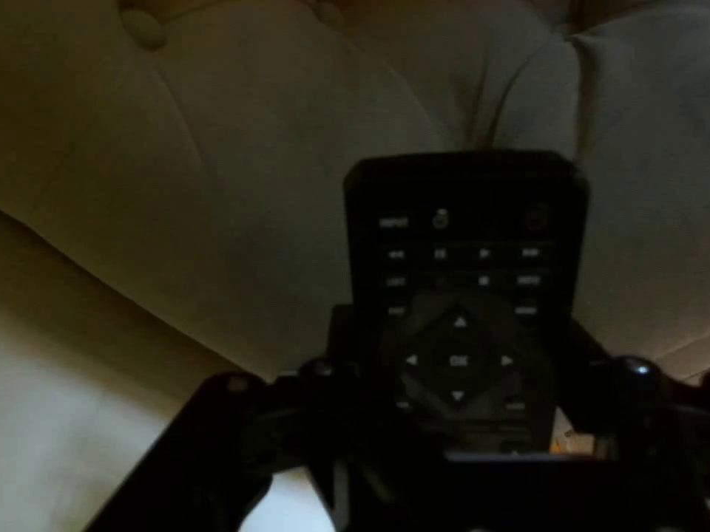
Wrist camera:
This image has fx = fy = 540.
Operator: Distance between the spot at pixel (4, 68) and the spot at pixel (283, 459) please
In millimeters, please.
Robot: They're about 160 millimeters apart.
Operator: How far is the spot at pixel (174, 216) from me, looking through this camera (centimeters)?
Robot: It's 20.8 centimeters away.
